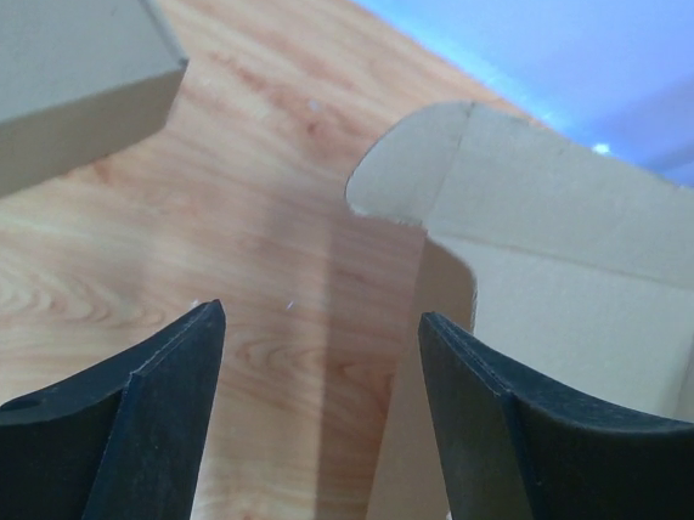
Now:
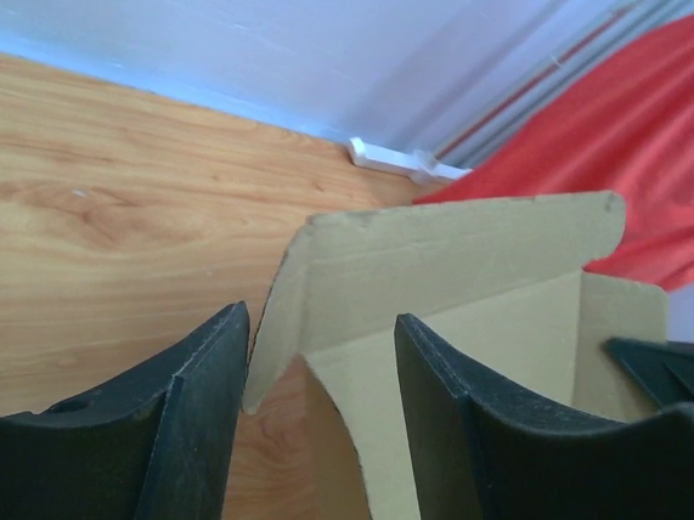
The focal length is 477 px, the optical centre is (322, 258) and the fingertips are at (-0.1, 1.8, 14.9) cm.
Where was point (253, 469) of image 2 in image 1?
[365, 413]
